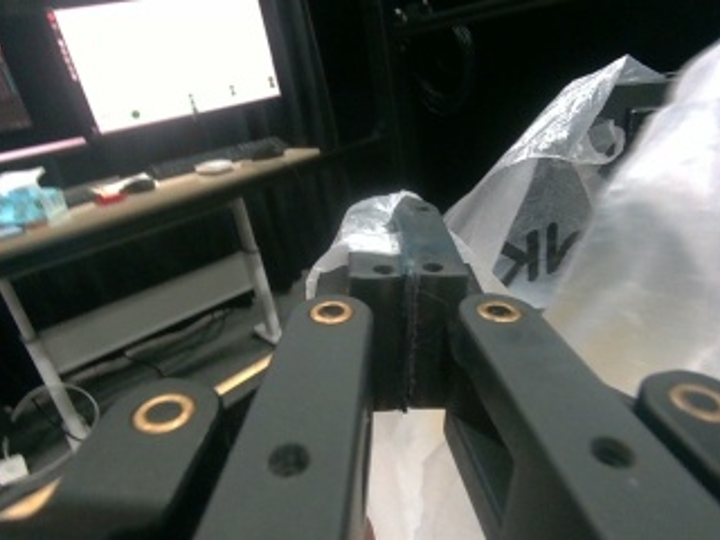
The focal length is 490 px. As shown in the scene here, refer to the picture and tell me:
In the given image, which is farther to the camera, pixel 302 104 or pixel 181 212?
pixel 302 104

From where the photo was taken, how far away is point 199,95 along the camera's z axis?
4.946 ft

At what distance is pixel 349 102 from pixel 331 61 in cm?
14.2

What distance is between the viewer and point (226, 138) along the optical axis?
170.6 cm

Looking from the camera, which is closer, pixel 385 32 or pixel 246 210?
pixel 385 32

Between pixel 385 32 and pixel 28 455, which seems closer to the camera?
pixel 385 32

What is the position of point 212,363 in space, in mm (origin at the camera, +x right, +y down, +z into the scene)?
(-521, 330, 1730)

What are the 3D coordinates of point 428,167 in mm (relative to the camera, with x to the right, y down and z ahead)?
(212, -316, 1508)

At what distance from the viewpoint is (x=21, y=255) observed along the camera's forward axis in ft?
2.890

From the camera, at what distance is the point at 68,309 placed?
4.792ft

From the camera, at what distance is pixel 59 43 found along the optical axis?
1305mm

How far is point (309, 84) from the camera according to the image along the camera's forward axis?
5.429ft

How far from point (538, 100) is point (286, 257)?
1.155 m

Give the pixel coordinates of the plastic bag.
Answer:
[374,221]

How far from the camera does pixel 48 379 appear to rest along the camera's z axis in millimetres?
1416

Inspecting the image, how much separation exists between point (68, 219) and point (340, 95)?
92.1 cm

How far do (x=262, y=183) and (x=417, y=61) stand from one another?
56.7 cm

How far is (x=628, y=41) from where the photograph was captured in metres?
1.000
